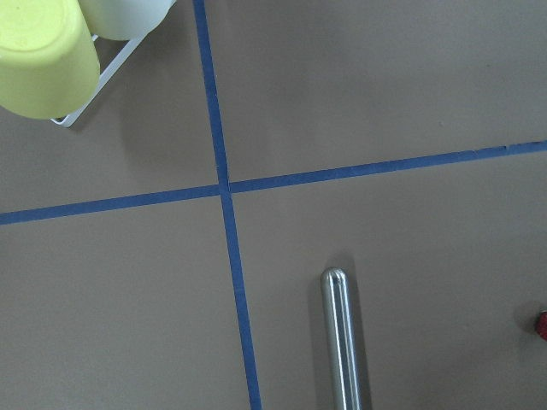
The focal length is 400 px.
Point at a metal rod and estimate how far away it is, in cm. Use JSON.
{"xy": [333, 278], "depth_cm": 35.1}
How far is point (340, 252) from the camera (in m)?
0.365
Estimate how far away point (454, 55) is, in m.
0.367
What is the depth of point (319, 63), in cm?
36.0
